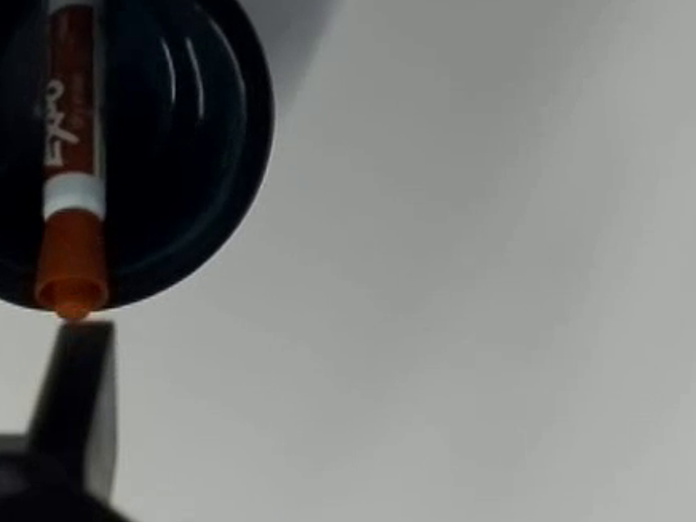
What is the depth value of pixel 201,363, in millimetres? About 428 mm.
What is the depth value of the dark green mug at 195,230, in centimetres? About 32 cm.
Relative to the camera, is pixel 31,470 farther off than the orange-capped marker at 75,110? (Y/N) N.
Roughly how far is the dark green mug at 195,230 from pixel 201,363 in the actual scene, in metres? About 0.12 m.
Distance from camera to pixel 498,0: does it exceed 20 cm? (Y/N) Y.
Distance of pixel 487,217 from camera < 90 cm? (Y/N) Y.
